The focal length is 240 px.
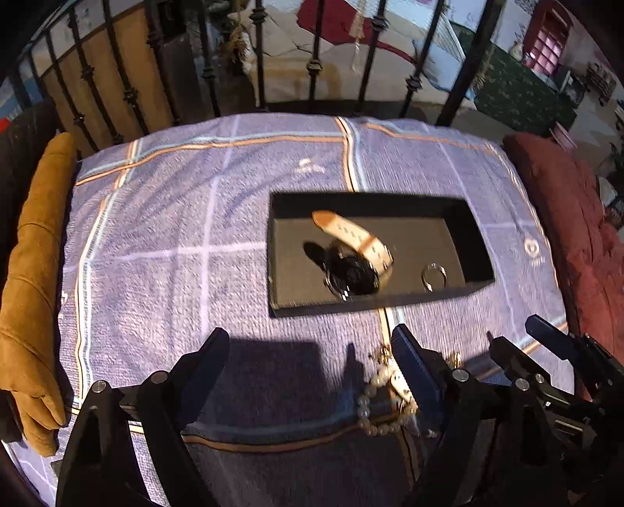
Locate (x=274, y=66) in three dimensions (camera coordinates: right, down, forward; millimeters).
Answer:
(-149, -785, 709)

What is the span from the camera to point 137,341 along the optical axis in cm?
16.1

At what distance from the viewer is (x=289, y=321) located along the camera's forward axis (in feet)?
0.620

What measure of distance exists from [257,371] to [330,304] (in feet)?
0.254

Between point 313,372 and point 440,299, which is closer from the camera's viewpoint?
point 313,372

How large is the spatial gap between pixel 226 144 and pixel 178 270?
177 millimetres

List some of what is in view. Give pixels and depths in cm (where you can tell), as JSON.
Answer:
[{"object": "small silver ring", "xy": [433, 275]}, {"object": "pearl strand", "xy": [371, 406]}, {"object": "watch", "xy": [351, 265], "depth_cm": 20.5}, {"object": "shallow black tray", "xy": [281, 249], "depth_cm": 21.4}, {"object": "ochre cushion", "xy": [31, 281]}, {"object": "purple checked cloth", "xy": [163, 242], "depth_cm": 20.3}]

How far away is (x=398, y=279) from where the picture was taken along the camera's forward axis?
0.698 ft

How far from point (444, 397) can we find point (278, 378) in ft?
0.433

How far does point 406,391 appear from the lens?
17.0cm

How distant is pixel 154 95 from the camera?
1.274 ft

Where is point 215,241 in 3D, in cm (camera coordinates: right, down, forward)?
(-8.9, -2.0, 21.0)

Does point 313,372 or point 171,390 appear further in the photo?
point 313,372

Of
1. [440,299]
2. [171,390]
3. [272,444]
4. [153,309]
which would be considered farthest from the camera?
[440,299]

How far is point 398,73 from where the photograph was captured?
0.783 metres

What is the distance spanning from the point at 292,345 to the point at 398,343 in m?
0.097

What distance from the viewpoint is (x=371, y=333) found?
19.1 cm

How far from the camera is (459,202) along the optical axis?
0.214 meters
